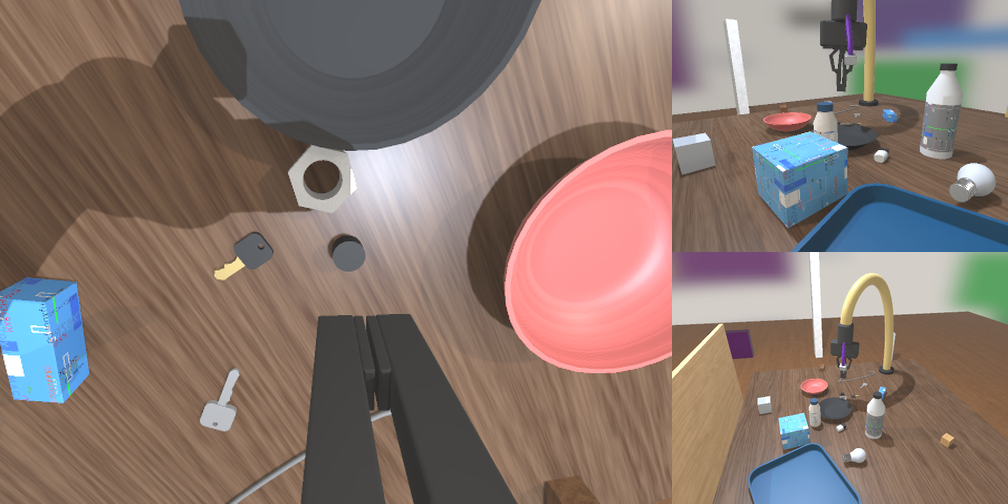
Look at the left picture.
What's the left-right and up-down distance between where the gripper is pointing and the nut at [329, 197]? Answer: 7 mm left, 18 mm up
Hey, is the cap at [347, 252] within 80 mm of your fingertips right now? Answer: no
Fingers closer to the key at [247, 255] or the bowl at [599, 263]? Answer: the key
Compute the distance along the gripper's forward axis from the finger tips to the nut at [329, 197]. Answer: about 96 mm
How much more forward travel do the fingers need to be level with the box at [42, 339]? Answer: about 79 mm
How far sideways must you move the gripper to be aligned with the box at [42, 339]? Answer: 173 mm left
From the gripper's perspective, how far above or below its aim is the box at [42, 339]? Answer: 62 mm down
